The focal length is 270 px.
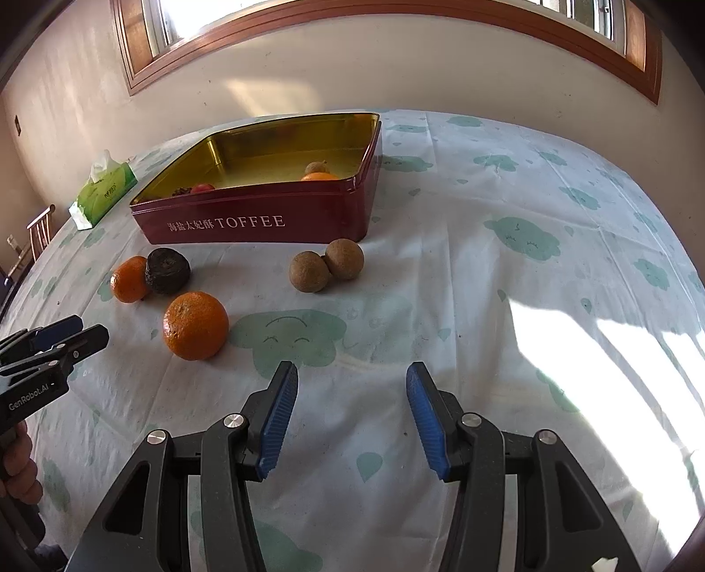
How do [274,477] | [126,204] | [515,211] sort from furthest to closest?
[126,204], [515,211], [274,477]

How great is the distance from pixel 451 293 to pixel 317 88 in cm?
60.7

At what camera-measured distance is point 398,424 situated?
112 millimetres

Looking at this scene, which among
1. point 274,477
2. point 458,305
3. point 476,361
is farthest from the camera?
point 458,305

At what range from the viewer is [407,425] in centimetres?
11.1

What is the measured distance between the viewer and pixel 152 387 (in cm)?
13.0

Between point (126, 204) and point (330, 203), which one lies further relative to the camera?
point (126, 204)

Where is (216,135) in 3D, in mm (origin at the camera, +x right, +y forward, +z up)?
(-186, 299, 210)

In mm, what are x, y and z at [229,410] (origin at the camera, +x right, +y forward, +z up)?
(-65, 122, -65)

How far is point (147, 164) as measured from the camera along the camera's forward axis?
45.3cm

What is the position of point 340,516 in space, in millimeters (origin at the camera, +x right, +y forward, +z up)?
(-5, 86, -98)

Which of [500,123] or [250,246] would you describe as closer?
[250,246]

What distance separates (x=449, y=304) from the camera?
15.2 centimetres

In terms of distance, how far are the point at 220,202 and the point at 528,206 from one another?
26.7 centimetres

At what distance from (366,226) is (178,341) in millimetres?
148

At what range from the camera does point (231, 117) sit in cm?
60.0

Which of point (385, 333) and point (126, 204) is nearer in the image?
point (385, 333)

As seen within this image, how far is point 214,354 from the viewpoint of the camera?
14.4 cm

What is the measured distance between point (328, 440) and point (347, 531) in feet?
0.149

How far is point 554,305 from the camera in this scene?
0.146 meters

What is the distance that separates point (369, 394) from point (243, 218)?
15.1cm

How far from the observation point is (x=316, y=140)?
0.985 feet

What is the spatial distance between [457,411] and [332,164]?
0.275m
